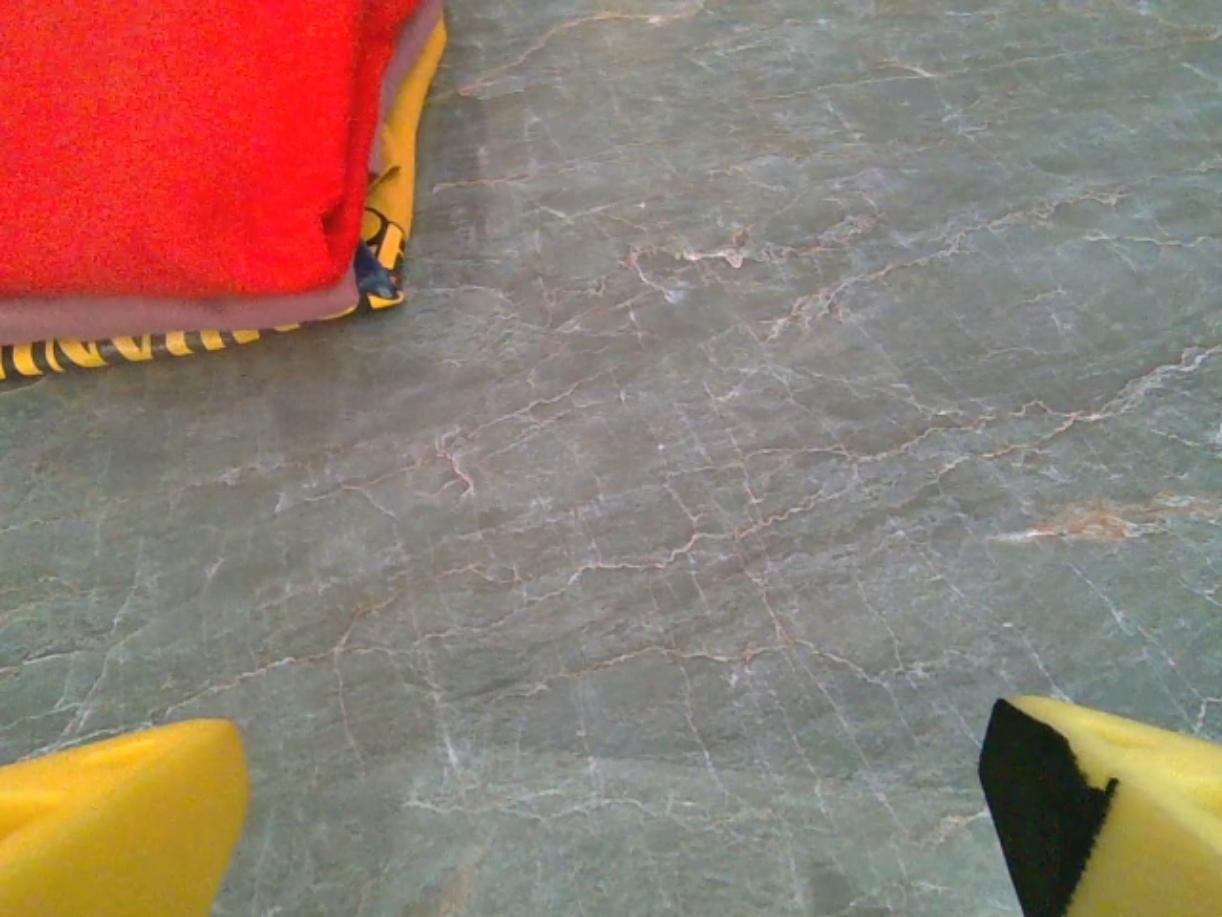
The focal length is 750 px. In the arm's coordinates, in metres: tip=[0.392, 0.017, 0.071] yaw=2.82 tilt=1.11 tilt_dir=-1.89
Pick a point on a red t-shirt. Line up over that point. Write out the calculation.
Red t-shirt: at (180, 146)
Going straight down, the gripper lands at: (620, 838)
Error right in the image ≈ -0.110 m
Error up in the image ≈ 0.150 m
Image right, in the arm's axes = (cos(yaw), sin(yaw)) = (cos(2.82), sin(2.82)) = (-0.949, 0.316)
Image up, in the arm's axes = (-sin(yaw), cos(yaw)) = (-0.316, -0.949)
Move = error right * image right + error up * image up = -0.110 * (-0.949, 0.316) + 0.150 * (-0.316, -0.949) = (0.057, -0.177) m
Goal = tip + move = (0.392, 0.017) + (0.057, -0.177) = (0.449, -0.160) m
Length of the move = sqrt(0.057^2 + (-0.177)^2) = 0.186 m
Lined up before the move (within 0.02 m)? 0.186 >= 0.02, so no
